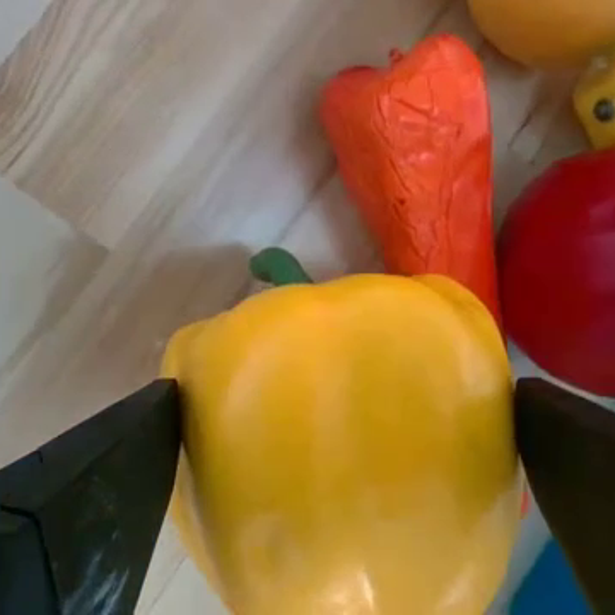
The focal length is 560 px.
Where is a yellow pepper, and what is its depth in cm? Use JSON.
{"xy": [347, 503], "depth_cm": 9.1}
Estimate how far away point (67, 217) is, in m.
0.13
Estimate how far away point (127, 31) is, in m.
0.13
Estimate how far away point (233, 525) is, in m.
0.09
